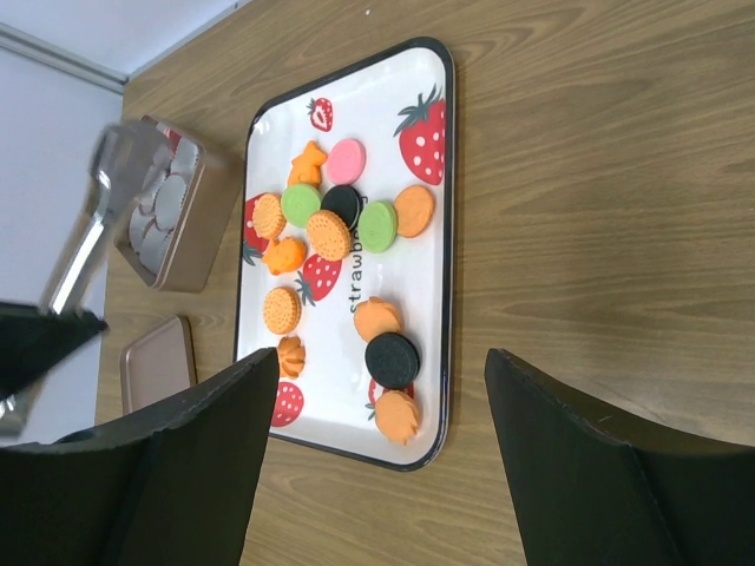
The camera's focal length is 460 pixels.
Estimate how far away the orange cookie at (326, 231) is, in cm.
40.6
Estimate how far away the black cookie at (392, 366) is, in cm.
36.8
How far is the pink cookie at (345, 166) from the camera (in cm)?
43.9
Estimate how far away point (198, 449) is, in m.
0.085
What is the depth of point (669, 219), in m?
0.274
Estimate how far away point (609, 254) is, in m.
0.293
